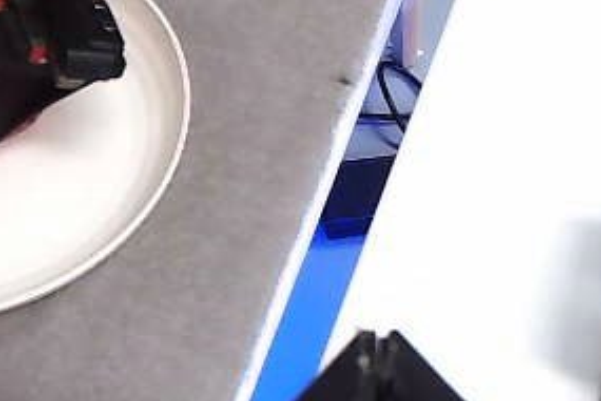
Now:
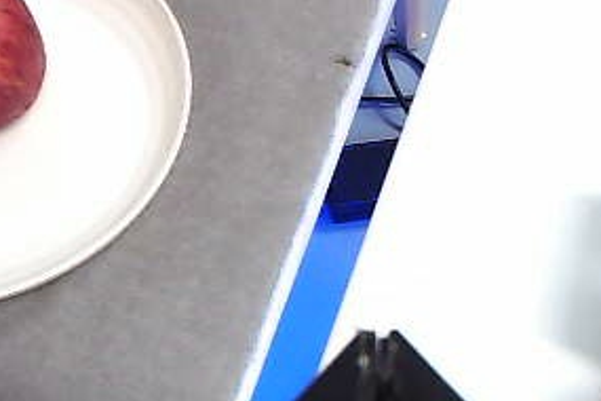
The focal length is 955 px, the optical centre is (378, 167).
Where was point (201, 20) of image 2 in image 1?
[201, 36]
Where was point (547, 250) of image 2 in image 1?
[541, 271]
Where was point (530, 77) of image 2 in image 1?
[526, 98]
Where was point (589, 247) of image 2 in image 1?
[583, 269]
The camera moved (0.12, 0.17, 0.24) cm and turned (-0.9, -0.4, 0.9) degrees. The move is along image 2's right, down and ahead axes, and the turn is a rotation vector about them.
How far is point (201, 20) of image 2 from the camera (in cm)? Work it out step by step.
Same point in image 1: (201, 36)
Lens distortion: small
Without the rotation = (201, 36) rotated by (0.9, 0.4, -0.9) degrees = (205, 24)
Disparity in x = 205 - 201 = 4 px, too small to triangulate
Depth: about 48.3 cm
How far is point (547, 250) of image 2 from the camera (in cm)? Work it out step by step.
Same point in image 1: (541, 271)
Lens distortion: small
Without the rotation = (541, 271) rotated by (0.9, 0.4, -0.9) degrees = (549, 253)
Disparity in y = 253 - 250 = 3 px, too small to triangulate
Depth: about 44.3 cm
